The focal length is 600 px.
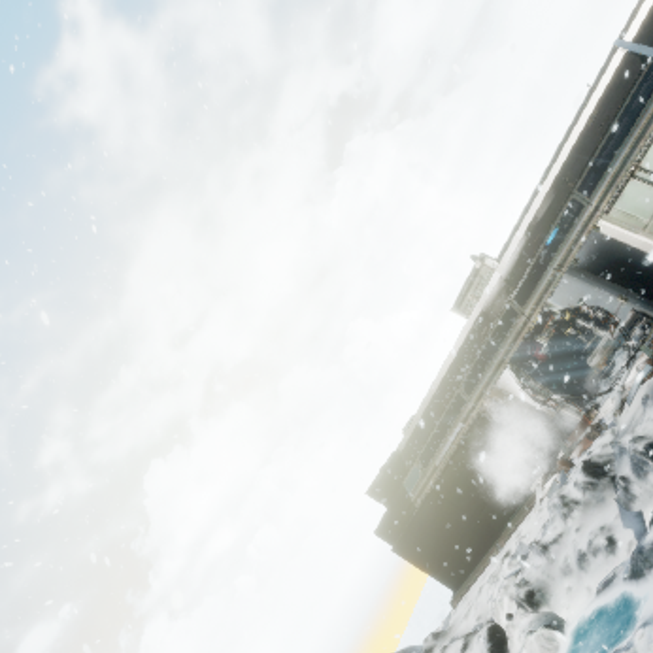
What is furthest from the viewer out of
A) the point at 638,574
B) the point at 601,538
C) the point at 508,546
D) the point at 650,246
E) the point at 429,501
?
the point at 429,501

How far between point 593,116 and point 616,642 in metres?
14.2

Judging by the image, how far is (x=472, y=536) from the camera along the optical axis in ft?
72.4

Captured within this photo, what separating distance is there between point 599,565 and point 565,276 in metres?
7.66

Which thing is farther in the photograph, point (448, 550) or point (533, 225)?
point (448, 550)

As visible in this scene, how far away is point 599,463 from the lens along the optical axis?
16123 millimetres

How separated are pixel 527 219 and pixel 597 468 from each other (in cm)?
865

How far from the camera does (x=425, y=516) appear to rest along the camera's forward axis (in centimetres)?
2262

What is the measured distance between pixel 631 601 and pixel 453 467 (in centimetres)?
905

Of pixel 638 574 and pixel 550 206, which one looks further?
pixel 550 206

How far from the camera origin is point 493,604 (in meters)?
17.1

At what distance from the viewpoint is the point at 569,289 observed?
1763cm

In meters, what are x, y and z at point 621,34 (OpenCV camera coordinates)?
(9.34, -9.30, 21.28)

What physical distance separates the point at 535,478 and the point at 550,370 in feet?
33.0

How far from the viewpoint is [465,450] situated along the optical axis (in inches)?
828

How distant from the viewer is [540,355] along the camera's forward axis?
2928 cm

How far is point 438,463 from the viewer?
72.7 feet

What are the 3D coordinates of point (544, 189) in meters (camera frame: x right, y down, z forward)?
(6.77, -4.26, 20.37)

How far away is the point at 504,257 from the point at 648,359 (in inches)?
238

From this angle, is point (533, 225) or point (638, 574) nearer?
point (638, 574)

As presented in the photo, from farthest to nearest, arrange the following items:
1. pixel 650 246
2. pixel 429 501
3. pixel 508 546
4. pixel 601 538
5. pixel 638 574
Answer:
pixel 429 501
pixel 508 546
pixel 650 246
pixel 601 538
pixel 638 574

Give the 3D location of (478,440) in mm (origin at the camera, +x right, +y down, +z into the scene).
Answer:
(4962, 3879, 20710)

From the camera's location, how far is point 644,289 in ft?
57.0
